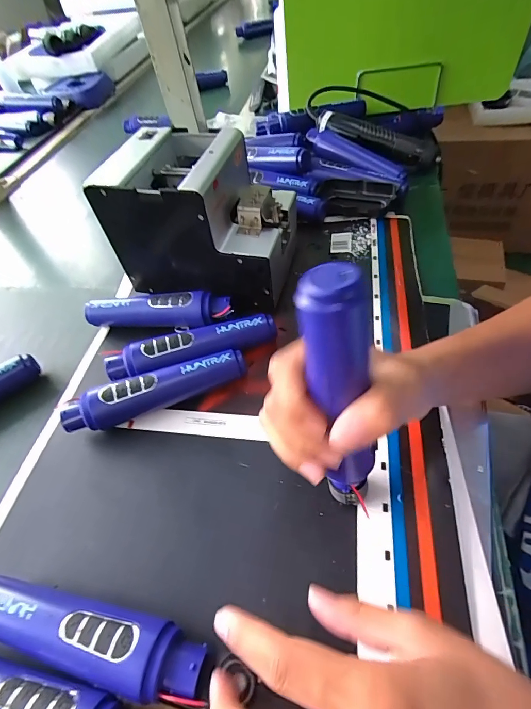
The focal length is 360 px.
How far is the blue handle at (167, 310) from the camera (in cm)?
41.5
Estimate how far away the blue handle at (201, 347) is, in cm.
37.3
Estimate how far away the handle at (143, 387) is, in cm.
34.9
